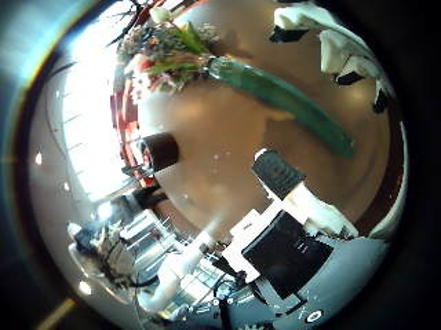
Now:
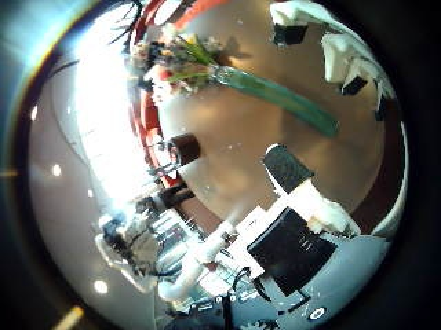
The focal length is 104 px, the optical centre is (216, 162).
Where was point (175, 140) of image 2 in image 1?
[152, 141]
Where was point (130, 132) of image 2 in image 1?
[110, 123]
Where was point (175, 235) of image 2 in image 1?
[152, 236]
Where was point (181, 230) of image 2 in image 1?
[157, 230]
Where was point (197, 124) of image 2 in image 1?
[178, 124]
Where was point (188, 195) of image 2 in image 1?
[164, 196]
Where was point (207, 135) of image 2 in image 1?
[188, 137]
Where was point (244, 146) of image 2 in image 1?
[231, 157]
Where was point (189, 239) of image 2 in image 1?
[165, 240]
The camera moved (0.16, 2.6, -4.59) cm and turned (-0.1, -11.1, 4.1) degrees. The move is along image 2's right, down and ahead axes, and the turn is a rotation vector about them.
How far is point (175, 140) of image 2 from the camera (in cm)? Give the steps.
Match in image 1: (152, 141)
Lens distortion: too large to triangulate
Estimated depth ≈ 34.5 cm
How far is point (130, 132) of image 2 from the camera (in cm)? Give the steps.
Match in image 1: (110, 123)
Lens distortion: too large to triangulate
Estimated depth ≈ 331.5 cm
